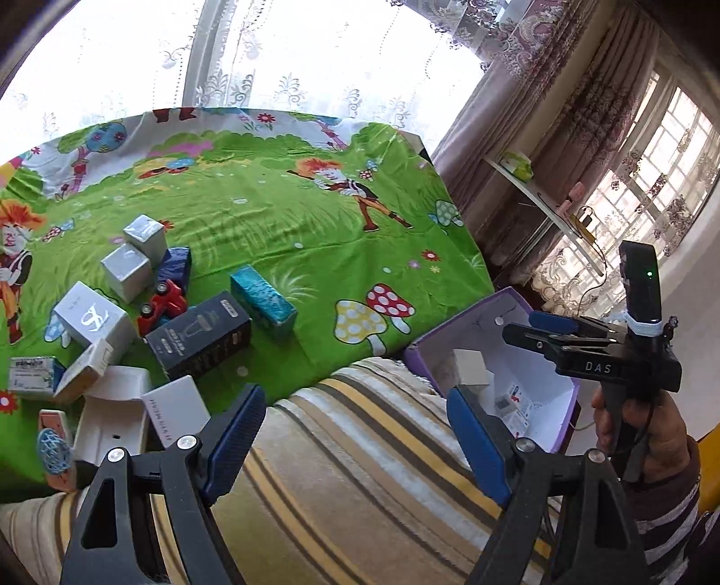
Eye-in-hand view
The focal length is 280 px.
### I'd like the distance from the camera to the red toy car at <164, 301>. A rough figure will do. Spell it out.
Twenty centimetres

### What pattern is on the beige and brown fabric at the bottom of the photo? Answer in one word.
Stripes

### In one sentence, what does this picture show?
Small boxes and a toy lie on a bed with a colourful cartoon sheet, next to a container, while a hand holds a black gripper device on the right.

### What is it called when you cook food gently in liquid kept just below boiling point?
Simmering

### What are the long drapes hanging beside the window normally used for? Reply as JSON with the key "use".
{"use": "blocking light and giving privacy"}

